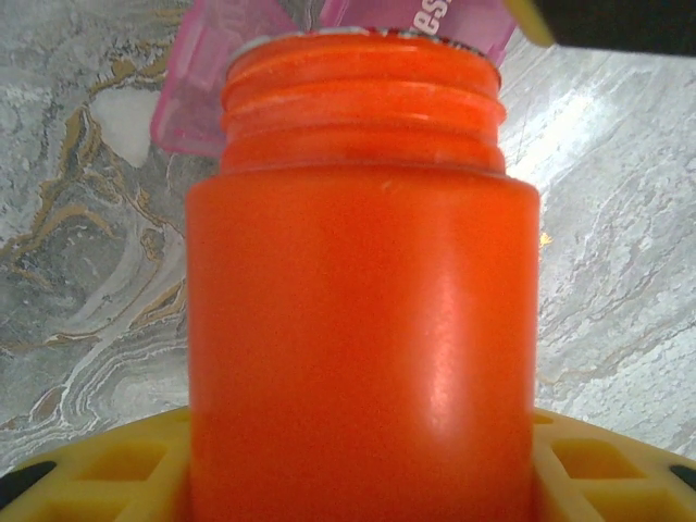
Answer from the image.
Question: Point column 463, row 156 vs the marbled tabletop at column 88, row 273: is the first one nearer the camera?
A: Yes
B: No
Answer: A: Yes

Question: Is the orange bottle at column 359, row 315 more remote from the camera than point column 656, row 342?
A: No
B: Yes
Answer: A: No

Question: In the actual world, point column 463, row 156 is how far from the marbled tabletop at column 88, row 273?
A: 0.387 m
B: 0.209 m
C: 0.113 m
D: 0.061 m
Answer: C: 0.113 m

